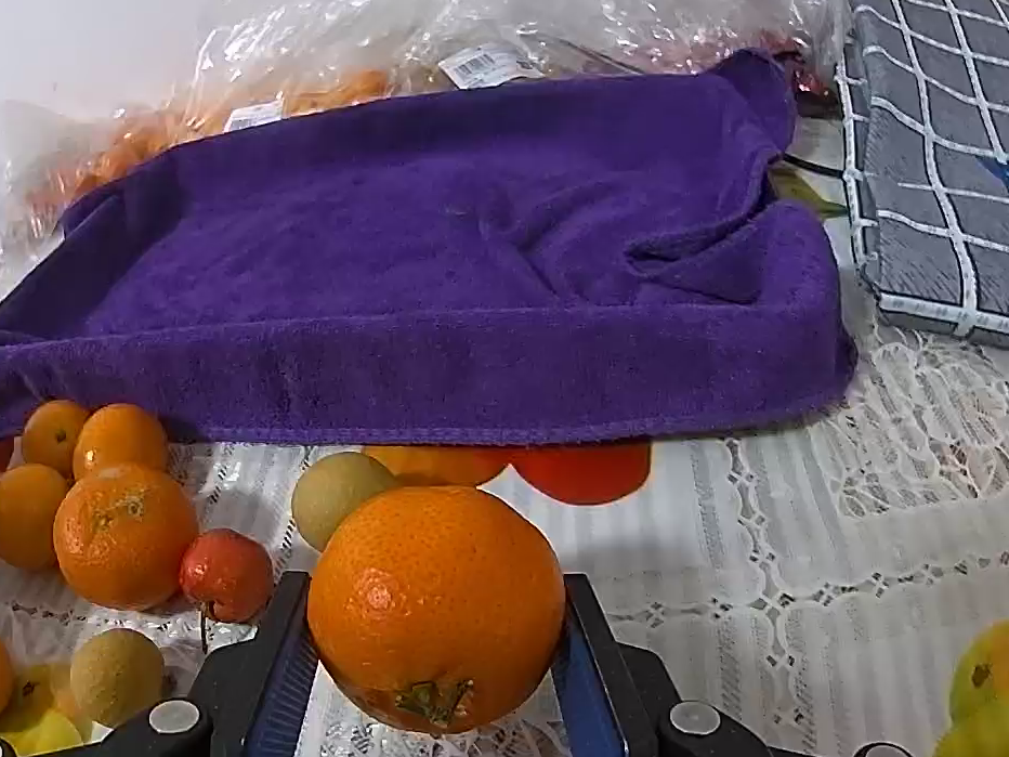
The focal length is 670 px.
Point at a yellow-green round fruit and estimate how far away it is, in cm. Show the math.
Position in the image: (340, 483)
Edge pixels: (297, 525), (372, 458)
Span in the image = sqrt((372 - 297)^2 + (525 - 458)^2) = 101 px
Actual span: about 2.5 cm
Distance from the camera = focal length * actual span / span in the image = 670 * 2.5 / 101 = 16.6 cm
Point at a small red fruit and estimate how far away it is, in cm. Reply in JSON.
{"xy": [225, 571], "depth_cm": 15.5}
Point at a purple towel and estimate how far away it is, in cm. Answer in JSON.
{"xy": [520, 262], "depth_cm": 23.2}
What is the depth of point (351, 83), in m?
0.39
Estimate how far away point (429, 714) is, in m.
0.09
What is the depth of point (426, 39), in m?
0.38
